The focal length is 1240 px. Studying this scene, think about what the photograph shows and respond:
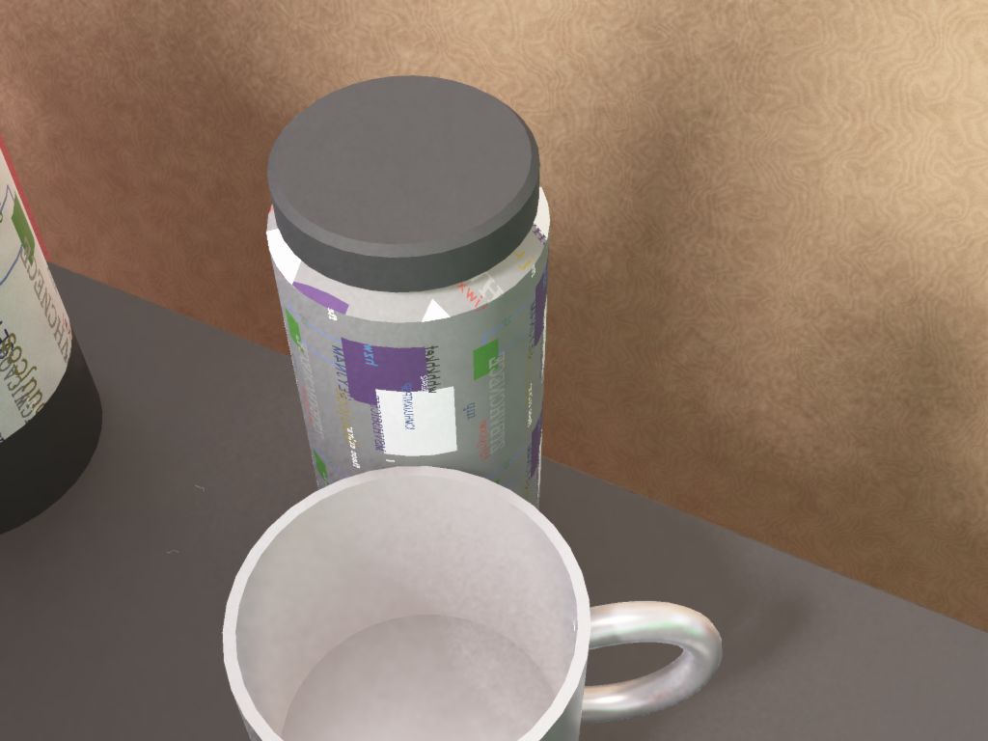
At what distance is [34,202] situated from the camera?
3.792 ft

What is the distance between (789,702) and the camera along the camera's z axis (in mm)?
361

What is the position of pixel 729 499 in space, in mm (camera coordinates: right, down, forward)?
(188, 103, 990)

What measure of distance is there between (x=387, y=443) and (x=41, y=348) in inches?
4.96

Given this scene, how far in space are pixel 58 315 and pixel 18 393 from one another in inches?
1.18

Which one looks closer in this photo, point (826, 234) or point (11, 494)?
point (11, 494)

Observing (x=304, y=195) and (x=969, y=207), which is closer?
(x=304, y=195)

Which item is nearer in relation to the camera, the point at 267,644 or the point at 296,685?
the point at 267,644

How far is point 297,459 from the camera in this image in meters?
0.42

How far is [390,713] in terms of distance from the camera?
355 millimetres

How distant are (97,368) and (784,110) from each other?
0.43m

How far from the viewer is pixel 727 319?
2.775ft

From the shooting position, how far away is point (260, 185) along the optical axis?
0.98m

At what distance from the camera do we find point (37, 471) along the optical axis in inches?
15.46

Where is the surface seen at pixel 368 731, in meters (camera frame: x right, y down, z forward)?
(-0.036, 0.103, 0.352)

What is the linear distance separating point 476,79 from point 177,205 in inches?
14.42

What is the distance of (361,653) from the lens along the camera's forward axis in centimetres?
36.7
